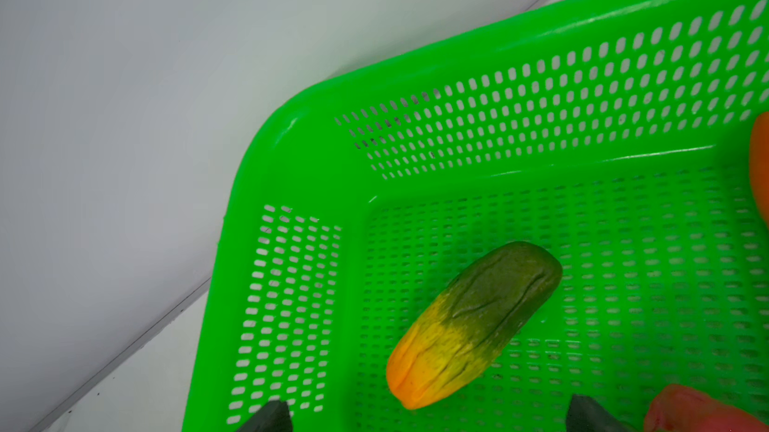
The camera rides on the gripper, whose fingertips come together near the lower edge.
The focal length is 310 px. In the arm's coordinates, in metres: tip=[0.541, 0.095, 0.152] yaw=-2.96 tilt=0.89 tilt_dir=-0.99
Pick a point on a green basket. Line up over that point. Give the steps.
Green basket: at (274, 168)
Where the gripper would land: (506, 378)
Error right in the image ≈ -0.125 m
Error up in the image ≈ 0.126 m
Image right, in the arm's axes = (cos(yaw), sin(yaw)) = (cos(-2.96), sin(-2.96)) = (-0.984, -0.181)
Image up, in the arm's axes = (-sin(yaw), cos(yaw)) = (0.181, -0.984)
Move = error right × image right + error up × image up = -0.125 × (-0.984, -0.181) + 0.126 × (0.181, -0.984) = (0.146, -0.101) m
New position = tip + move = (0.541, 0.095) + (0.146, -0.101) = (0.687, -0.006) m
Length of the move = √(0.146² + (-0.101)²) = 0.178 m
Lined up before moving (within 0.02 m)? 0.178 ≥ 0.02, so no
